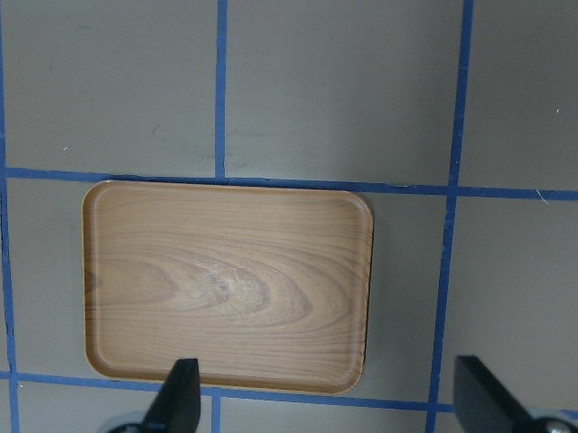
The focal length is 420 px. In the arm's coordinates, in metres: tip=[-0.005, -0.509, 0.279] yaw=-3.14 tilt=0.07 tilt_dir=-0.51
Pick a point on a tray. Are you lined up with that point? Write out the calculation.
Tray: pixel (239, 279)
Where the gripper would land: (320, 249)
Offset right in the picture ≈ -0.089 m
Offset up in the picture ≈ -0.033 m
Picture right, in the arm's axes = (cos(yaw), sin(yaw)) = (cos(-3.14), sin(-3.14)) = (-1.000, -0.002)
Picture up, in the arm's axes = (-sin(yaw), cos(yaw)) = (0.002, -1.000)
Move = offset right × picture right + offset up × picture up = -0.089 × (-1.000, -0.002) + (-0.033) × (0.002, -1.000) = (0.089, 0.033) m
Goal = tip + move = (-0.005, -0.509) + (0.089, 0.033) = (0.084, -0.476) m
Distance to move = √(0.089² + 0.033²) = 0.095 m
Lined up (within 0.02 m)? 0.095 ≥ 0.02, so no
